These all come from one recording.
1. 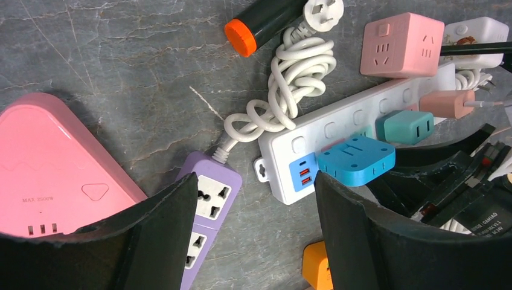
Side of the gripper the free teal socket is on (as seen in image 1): right
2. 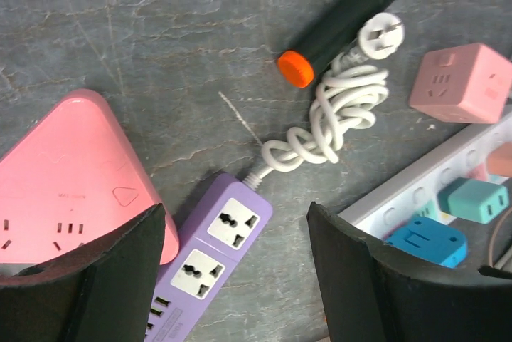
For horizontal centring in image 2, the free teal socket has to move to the left.
